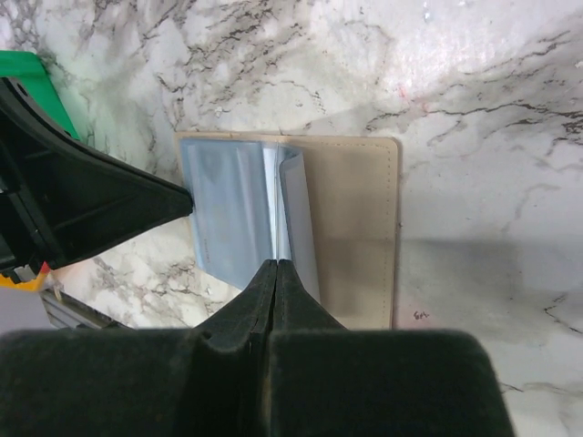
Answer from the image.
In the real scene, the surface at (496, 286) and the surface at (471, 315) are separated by 18 millimeters, point to point.
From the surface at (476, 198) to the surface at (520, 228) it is 18 millimeters.
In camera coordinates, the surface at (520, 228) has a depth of 129 millimeters.
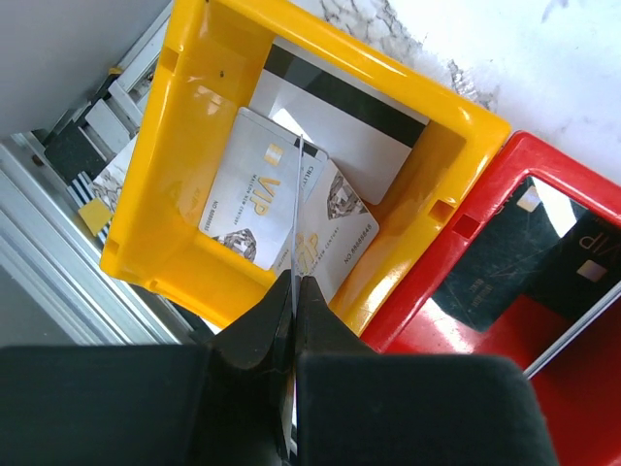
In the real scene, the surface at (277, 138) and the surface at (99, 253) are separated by 179 millimeters, point to point.
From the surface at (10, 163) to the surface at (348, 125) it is 253 millimeters.
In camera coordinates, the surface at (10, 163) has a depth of 274 millimeters.
